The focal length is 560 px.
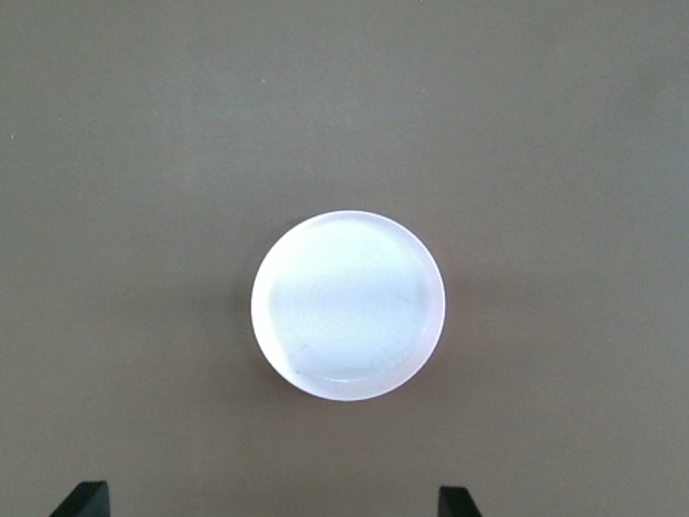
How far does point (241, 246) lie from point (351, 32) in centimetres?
22.1

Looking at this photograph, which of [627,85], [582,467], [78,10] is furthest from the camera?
[582,467]

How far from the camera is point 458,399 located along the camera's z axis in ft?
1.868

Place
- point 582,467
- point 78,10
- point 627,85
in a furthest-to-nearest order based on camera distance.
point 582,467 > point 627,85 > point 78,10

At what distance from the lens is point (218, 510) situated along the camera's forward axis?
56.8 cm

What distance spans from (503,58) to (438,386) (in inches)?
12.57

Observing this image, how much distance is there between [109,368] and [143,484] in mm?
130

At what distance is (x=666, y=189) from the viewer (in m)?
0.556

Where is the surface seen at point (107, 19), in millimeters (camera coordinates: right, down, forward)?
(-215, -216, 507)

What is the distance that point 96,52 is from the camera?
509mm

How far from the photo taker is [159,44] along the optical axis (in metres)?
0.512

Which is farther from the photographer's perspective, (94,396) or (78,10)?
(94,396)

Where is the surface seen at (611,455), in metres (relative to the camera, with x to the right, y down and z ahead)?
(0.281, 0.208, 0.586)

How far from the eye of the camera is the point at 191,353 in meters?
0.547

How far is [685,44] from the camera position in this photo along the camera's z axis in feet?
1.775

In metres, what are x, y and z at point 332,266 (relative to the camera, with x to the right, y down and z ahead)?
(-0.012, 0.008, 0.542)

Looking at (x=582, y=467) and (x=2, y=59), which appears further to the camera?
(x=582, y=467)

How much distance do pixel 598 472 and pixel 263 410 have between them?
1.180ft

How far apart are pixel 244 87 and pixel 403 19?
15.7cm

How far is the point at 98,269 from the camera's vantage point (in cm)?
53.2

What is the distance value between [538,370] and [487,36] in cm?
32.5

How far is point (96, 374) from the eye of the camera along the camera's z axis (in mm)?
543
